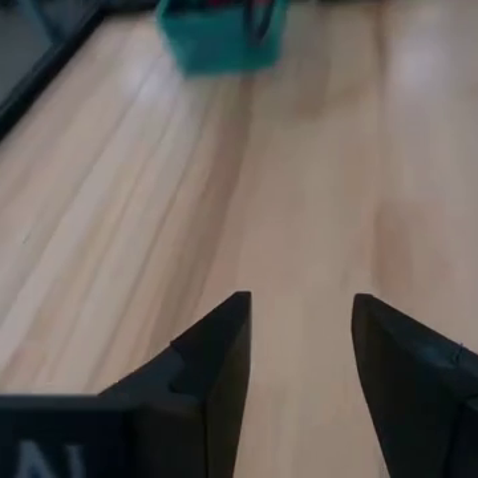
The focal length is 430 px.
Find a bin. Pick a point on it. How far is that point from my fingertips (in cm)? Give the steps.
Where the fingertips would meet: at (309, 317), depth ≈ 11.0 cm
Bin: at (221, 33), depth ≈ 43.7 cm
Forward = object depth - fingertip depth = 43.7 - 11.0 = 32.7 cm
Right of the fingertips ≈ -6.0 cm
Down from the fingertips ≈ -23.2 cm
Total distance = sqrt(forward^2 + right^2 + down^2) = sqrt(32.7^2 + (-6.0)^2 + (-23.2)^2) = 40.5 cm
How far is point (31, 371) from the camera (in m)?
0.270
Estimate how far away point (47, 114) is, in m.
0.478
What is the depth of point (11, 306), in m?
0.306
